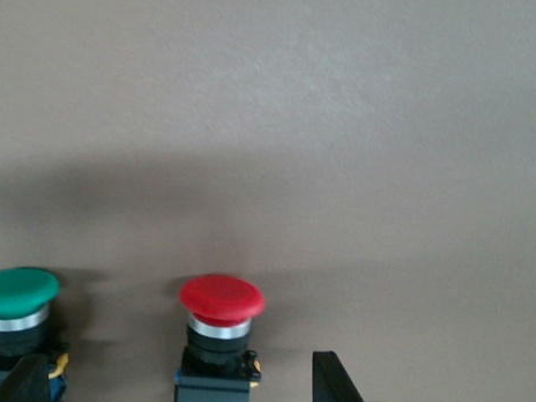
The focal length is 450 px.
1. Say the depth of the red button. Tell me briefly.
Its depth is about 0.202 m.
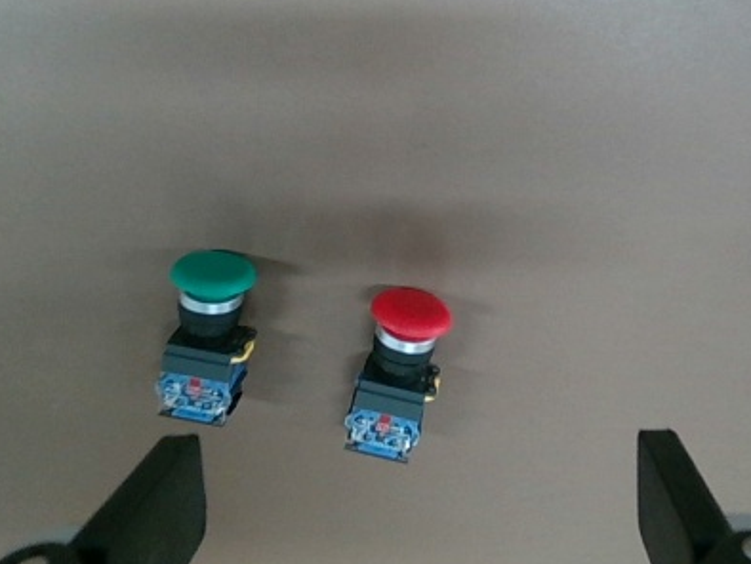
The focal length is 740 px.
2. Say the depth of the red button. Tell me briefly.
Its depth is about 0.346 m.
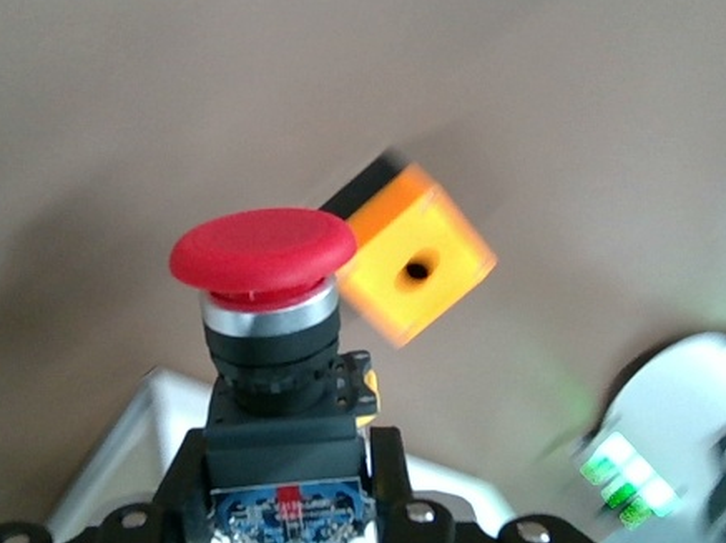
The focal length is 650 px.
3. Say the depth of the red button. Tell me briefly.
Its depth is about 0.131 m.
